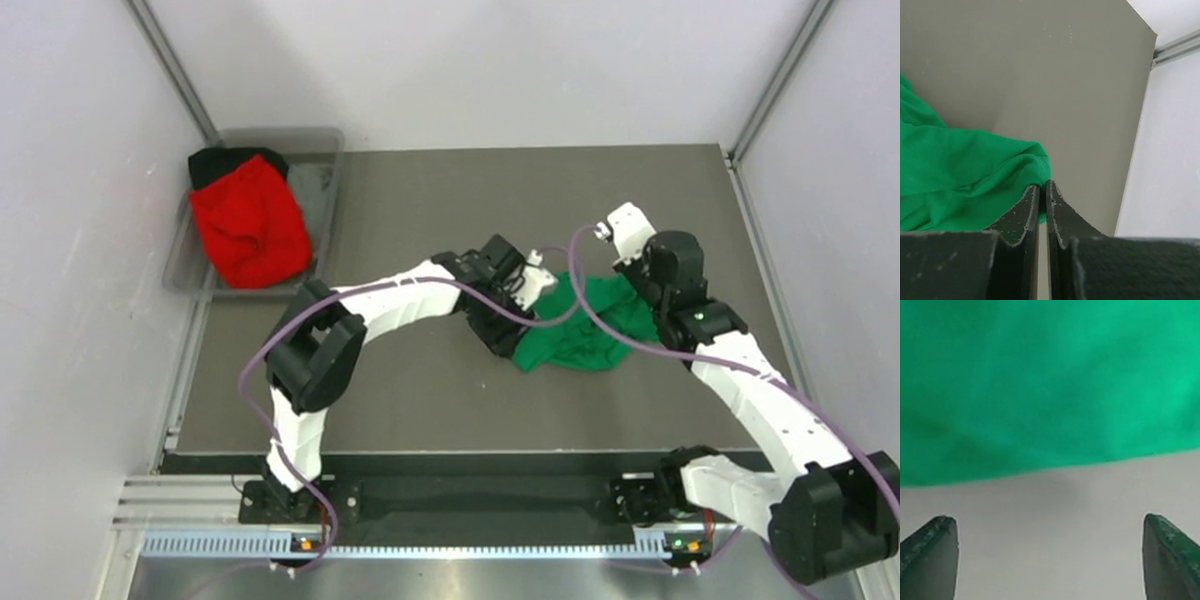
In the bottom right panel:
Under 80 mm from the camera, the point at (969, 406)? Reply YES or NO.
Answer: NO
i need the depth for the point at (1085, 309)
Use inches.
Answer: ~5.8 in
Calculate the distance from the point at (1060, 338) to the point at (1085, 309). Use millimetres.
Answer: ~10 mm
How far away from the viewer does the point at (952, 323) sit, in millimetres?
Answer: ~142 mm
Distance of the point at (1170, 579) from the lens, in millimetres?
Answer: ~114 mm
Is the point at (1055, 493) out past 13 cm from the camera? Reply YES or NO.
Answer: YES
